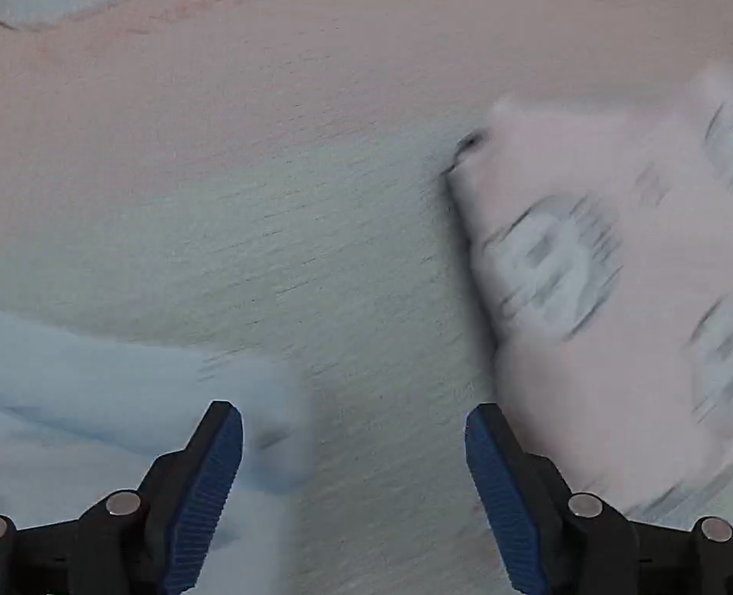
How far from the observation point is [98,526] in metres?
0.068

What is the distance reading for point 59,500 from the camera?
136 millimetres

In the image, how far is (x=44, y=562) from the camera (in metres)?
0.061

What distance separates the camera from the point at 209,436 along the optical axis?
0.102 metres

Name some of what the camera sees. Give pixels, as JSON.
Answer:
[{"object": "folded pink garment", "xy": [683, 280]}]

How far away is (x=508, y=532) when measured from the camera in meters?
0.085
